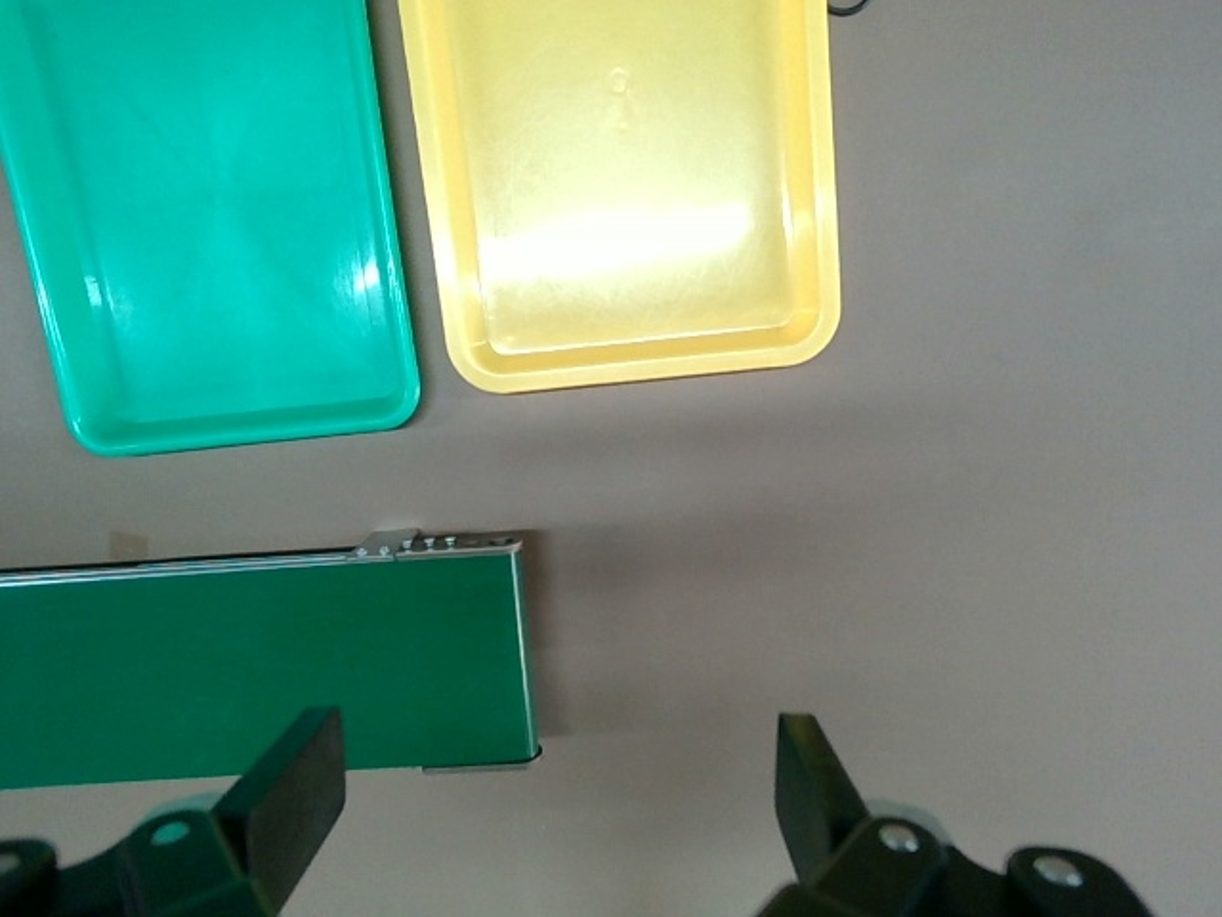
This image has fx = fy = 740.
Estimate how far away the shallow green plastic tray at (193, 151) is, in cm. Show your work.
Actual size ≈ 25.0 cm
Edges: (24, 238), (389, 186)
Apparent size = √((389 - 24)² + (238 - 186)²) = 369 px
Depth = focal length × actual size / apparent size = 740 × 25.0 / 369 = 50.1 cm
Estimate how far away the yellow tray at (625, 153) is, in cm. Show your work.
Actual size ≈ 26.6 cm
Edges: (425, 197), (833, 178)
Apparent size = √((833 - 425)² + (197 - 178)²) = 408 px
Depth = focal length × actual size / apparent size = 740 × 26.6 / 408 = 48.2 cm
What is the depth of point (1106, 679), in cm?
56.5
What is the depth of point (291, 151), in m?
0.502
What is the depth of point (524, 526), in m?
0.549
